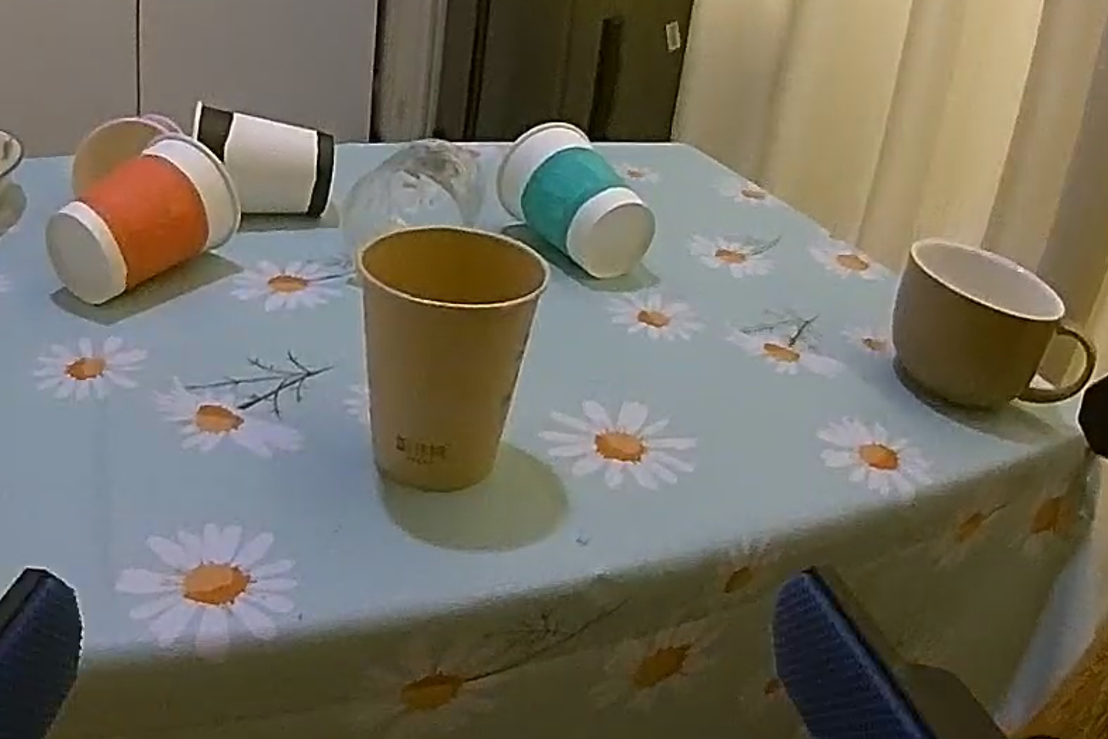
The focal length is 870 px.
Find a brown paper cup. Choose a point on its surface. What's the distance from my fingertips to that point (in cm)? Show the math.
Where the fingertips would meet: at (432, 563), depth ~ 13.1 cm
Brown paper cup: at (416, 401), depth ~ 31.3 cm
Ahead = object depth - fingertip depth = 31.3 - 13.1 = 18.2 cm
Right of the fingertips ~ -0.6 cm
Down from the fingertips ~ -1.1 cm
Total distance = sqrt(ahead**2 + right**2 + down**2) = sqrt(18.2**2 + (-0.6)**2 + (-1.1)**2) = 18.2 cm
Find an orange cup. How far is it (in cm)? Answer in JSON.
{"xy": [165, 204], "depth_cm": 44.1}
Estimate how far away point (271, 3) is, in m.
1.671
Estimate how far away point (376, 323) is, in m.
0.307
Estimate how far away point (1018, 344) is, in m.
0.385
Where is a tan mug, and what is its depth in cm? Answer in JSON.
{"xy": [979, 318], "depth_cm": 38.7}
